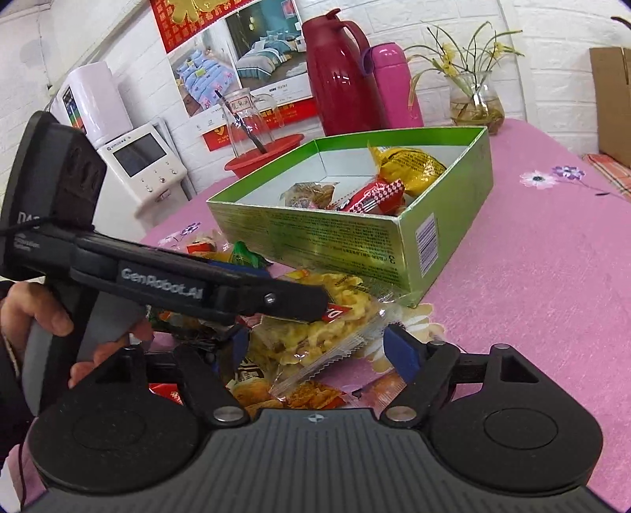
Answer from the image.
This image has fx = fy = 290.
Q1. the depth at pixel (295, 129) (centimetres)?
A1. 65.9 cm.

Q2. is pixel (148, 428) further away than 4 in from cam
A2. No.

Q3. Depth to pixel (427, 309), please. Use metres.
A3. 0.182 m.

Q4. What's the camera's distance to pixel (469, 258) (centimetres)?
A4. 20.7 cm.

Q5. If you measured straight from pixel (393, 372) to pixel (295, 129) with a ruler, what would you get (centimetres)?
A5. 63.5 cm.

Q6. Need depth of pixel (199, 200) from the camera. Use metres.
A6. 0.689 m.

